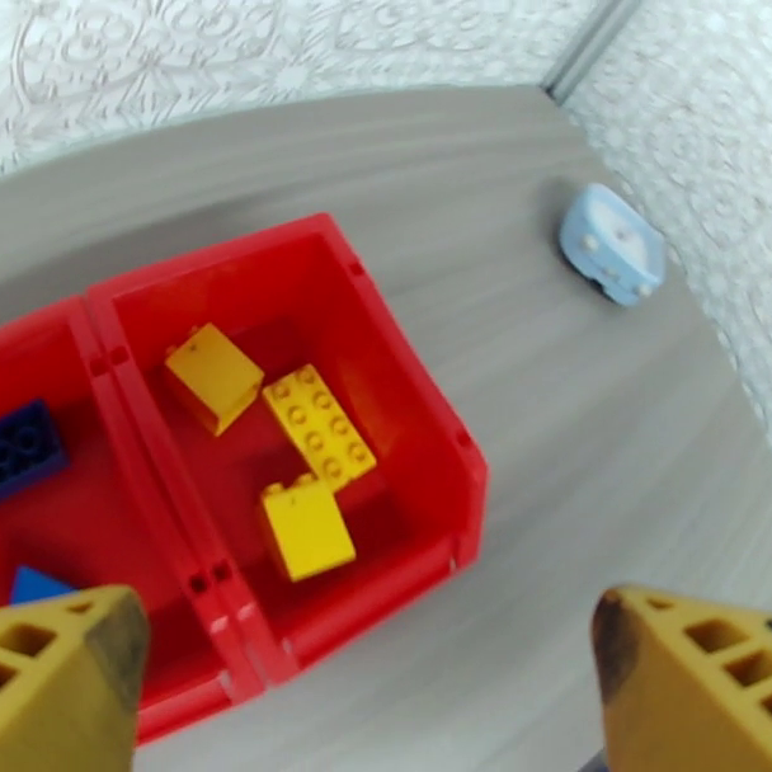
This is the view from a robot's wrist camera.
[request] A bar sliding in from the right side of the image would reach which one last, the blue brick near <10, 453> or the yellow lego near <219, 376>?
[reply] The blue brick.
[request] Imagine looking back at the camera from the far side of the scene. Would the blue brick near <10, 453> be on your left or right compared to the yellow lego near <219, 376>?
[reply] Right.
[request] Treating the image as a 2D array with row 0 at the bottom, is the yellow lego near <219, 376> in a lower-numbered row than the yellow brick near <304, 516>?
[reply] No.
[request] Cropping away the lower part of the picture bit by bit, which of the yellow lego near <219, 376> or the yellow brick near <304, 516> is the last to remain?
[reply] The yellow lego.
